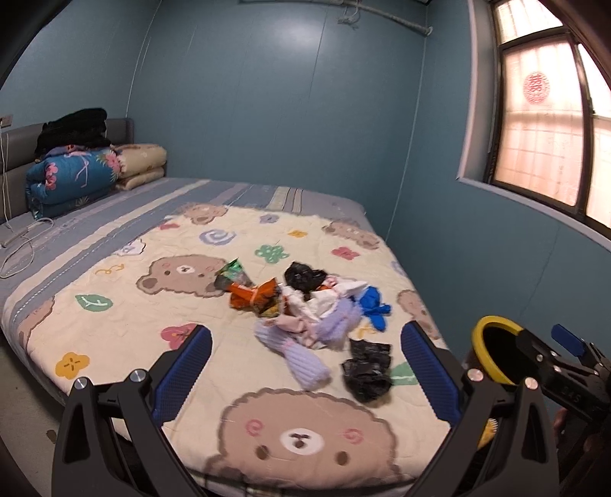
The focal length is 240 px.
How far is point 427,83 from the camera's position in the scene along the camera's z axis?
4.047 feet

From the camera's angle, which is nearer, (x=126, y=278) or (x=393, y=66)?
(x=126, y=278)

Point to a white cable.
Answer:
[23,245]

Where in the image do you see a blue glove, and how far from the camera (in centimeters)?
(376, 306), 46.9 centimeters

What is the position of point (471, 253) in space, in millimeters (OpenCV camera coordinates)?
(696, -26, 803)

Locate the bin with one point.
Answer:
(493, 352)

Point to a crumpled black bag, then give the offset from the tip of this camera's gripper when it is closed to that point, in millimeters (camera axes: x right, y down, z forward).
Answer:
(367,371), offset (84, 117, 155)

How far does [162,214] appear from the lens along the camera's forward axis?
36.43 inches

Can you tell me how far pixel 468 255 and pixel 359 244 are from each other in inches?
20.18

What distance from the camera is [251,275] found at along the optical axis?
0.550m

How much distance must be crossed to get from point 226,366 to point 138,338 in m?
0.160

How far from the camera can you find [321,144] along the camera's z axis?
167.0 centimetres

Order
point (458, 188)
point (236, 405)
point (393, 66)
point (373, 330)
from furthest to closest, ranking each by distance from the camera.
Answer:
point (393, 66), point (458, 188), point (373, 330), point (236, 405)

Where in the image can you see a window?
[546,126]

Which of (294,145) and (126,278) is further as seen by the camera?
(294,145)

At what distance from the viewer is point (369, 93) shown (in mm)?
1446

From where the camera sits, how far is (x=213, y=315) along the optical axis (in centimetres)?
40.6

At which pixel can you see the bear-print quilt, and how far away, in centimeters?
[126, 329], 30.4 centimeters

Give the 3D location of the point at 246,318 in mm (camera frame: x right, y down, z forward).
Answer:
(-110, 110, 420)

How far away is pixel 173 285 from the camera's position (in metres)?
0.457

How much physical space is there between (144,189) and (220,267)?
1.335m

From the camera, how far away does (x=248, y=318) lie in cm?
42.1

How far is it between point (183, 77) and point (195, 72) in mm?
128
